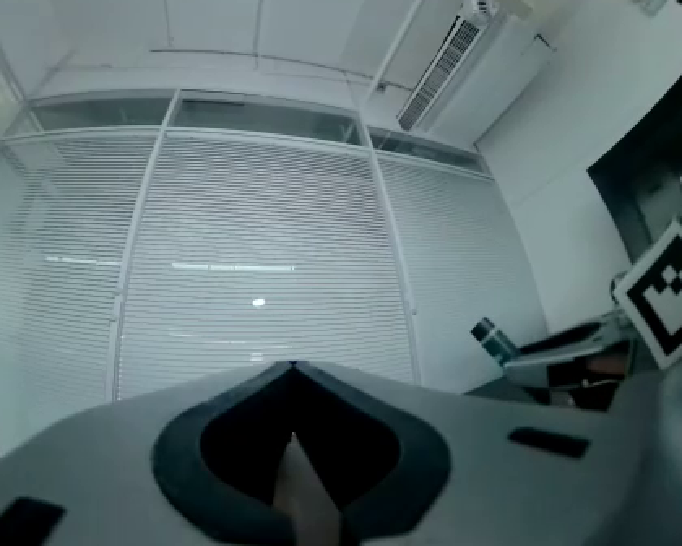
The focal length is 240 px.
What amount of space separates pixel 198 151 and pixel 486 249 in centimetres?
192.5

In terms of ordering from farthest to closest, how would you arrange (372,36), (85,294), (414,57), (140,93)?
(414,57) → (372,36) → (140,93) → (85,294)

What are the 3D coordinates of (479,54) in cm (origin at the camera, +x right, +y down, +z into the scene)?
(103.0, -140.7, 121.8)

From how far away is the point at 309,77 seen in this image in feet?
5.221

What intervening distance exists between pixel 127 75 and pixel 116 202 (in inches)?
46.37

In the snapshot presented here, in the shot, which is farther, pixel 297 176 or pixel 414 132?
pixel 414 132

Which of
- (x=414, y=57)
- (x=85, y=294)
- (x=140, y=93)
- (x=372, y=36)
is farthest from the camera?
(x=414, y=57)

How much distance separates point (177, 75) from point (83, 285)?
5.088ft

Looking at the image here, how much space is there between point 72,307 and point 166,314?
0.430 metres

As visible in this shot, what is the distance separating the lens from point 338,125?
1584 millimetres

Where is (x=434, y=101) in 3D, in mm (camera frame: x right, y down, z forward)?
(751, -1236, 1559)

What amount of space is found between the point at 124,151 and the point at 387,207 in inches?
60.21

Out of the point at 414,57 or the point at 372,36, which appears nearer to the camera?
the point at 372,36

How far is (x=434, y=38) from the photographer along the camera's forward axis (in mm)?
1581

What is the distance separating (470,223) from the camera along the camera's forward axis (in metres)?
1.666

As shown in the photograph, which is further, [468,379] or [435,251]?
[435,251]

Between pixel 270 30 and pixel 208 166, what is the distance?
1.398 meters

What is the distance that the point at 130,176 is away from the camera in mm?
875

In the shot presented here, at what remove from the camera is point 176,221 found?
92.3 cm

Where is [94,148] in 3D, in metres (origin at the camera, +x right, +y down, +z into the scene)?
(-1.332, -0.658, 0.813)

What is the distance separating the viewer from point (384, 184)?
4.731ft

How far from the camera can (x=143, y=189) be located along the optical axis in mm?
878

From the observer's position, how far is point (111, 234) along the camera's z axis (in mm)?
779
